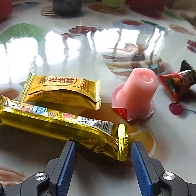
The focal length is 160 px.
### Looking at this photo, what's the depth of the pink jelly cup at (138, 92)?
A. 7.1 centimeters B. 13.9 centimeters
B.

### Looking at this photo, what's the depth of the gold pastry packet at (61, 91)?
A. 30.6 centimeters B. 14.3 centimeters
B.

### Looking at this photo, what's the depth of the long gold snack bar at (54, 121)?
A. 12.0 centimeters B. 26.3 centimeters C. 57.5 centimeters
A.

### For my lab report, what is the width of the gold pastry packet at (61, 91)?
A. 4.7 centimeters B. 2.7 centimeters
B.

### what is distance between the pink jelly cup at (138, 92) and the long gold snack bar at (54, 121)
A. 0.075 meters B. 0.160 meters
A.

